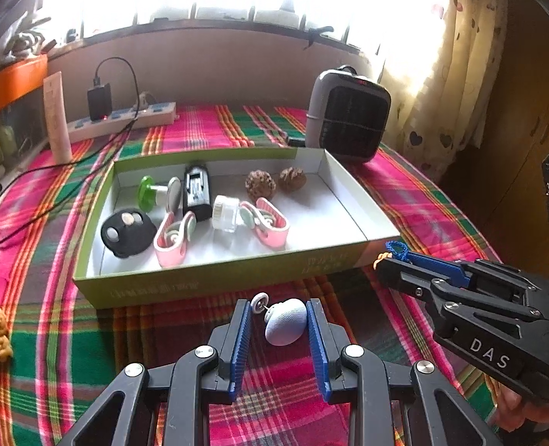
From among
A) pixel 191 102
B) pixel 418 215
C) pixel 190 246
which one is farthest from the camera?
pixel 191 102

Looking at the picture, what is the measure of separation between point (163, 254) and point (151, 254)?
0.075 ft

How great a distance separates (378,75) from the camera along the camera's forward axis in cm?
57.1

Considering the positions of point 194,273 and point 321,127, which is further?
point 321,127

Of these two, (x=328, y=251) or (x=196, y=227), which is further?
(x=196, y=227)

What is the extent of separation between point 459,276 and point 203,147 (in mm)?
316

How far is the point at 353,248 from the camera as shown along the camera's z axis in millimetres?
162

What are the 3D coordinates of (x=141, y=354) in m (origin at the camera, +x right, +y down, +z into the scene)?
(-0.081, 0.076, 0.110)

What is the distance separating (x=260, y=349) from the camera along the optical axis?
12.8 centimetres

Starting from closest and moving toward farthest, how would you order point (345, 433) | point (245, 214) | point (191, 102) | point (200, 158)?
point (345, 433), point (245, 214), point (200, 158), point (191, 102)

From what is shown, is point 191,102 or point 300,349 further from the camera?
point 191,102

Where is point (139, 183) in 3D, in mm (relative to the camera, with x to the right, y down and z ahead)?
(-142, -44, 221)

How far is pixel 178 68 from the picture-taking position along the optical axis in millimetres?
430

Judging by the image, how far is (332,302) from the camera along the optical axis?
160 mm

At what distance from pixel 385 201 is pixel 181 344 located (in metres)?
0.274

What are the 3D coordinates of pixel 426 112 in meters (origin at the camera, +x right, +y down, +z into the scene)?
(0.480, -0.370, 0.588)

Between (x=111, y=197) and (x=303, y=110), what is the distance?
1.648ft

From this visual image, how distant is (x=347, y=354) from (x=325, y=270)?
0.102 metres

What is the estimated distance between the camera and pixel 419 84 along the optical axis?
549 millimetres

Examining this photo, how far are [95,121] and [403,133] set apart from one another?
83.8 cm

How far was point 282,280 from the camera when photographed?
159mm

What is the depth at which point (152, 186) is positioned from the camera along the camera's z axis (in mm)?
185

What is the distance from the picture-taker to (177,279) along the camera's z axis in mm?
126
